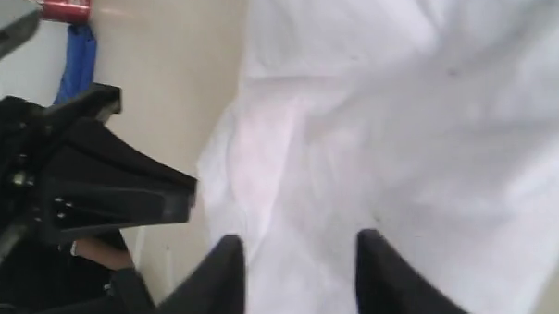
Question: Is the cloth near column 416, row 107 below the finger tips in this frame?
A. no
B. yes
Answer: A

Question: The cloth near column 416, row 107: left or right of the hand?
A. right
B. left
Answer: A

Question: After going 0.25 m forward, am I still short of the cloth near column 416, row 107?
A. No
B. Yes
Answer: A

